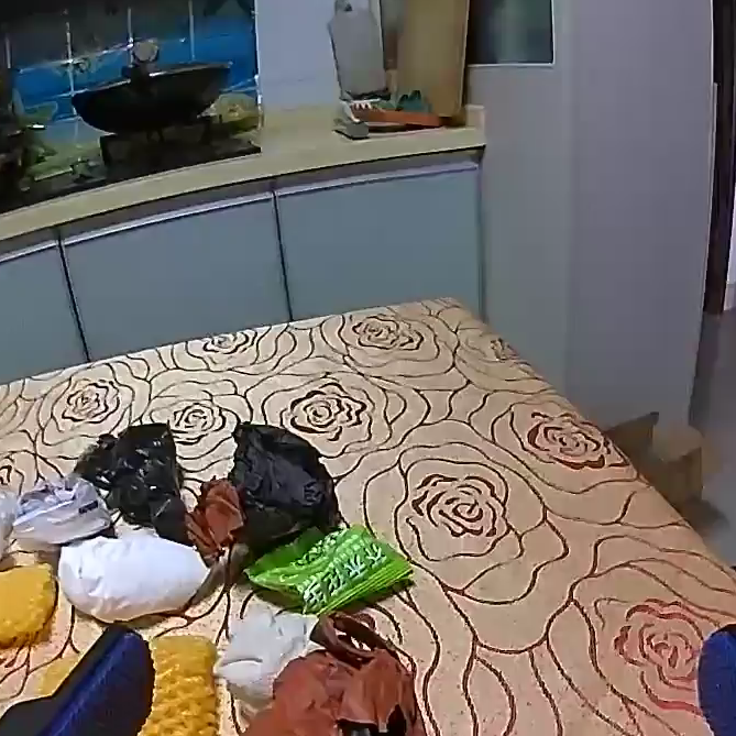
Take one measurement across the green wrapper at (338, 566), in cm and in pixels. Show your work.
Real span ≈ 6.2 cm
Opposite edges: (268, 591), (394, 547)
Apparent span = √((394 − 268)² + (591 − 547)²) = 133 px
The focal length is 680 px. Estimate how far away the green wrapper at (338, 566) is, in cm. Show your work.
Depth = focal length × real span ÷ apparent span = 680 × 6.2 ÷ 133 = 31.7 cm
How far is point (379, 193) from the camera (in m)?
1.112
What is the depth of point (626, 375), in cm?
118.2
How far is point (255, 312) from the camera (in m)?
1.124
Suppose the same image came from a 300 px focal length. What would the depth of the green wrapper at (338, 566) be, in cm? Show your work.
Depth = focal length × real span ÷ apparent span = 300 × 6.2 ÷ 133 = 14.0 cm
